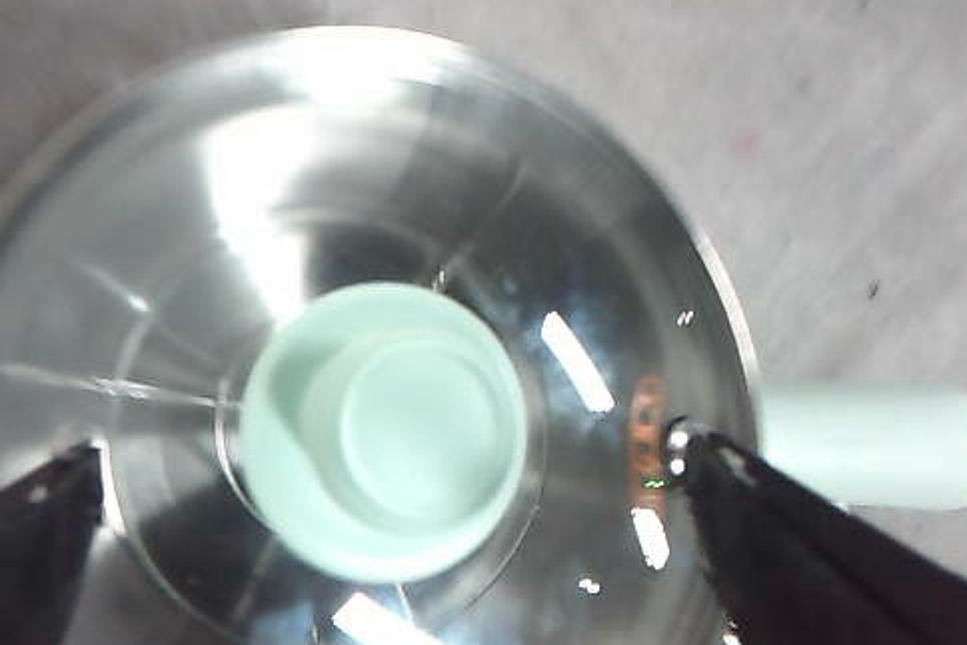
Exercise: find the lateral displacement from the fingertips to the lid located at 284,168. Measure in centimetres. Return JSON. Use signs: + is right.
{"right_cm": -2.5}
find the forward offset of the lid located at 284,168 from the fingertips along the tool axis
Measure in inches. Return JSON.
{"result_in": 3.0}
